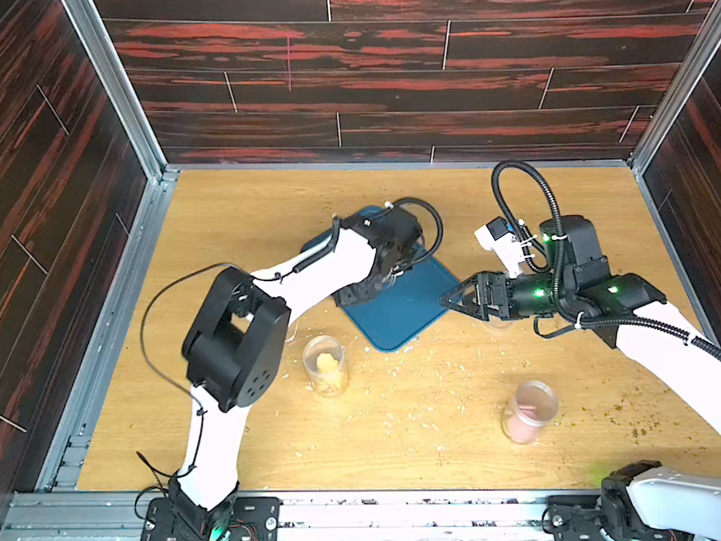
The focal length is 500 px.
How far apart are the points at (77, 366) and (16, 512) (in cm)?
24.6
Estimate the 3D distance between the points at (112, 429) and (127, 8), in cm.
74.0
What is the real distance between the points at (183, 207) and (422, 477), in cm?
76.4
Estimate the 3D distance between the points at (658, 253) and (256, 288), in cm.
91.6
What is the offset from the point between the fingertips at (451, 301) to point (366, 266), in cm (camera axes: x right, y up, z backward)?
-12.9, 6.5, 10.8
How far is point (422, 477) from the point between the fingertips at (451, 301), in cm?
29.0
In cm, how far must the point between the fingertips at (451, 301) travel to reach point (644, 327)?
29.5
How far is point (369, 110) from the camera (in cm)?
111.8
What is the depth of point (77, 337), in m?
0.944
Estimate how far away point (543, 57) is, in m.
1.013
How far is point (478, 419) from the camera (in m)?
0.854
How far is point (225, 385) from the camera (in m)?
0.522
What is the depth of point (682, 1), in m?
0.936
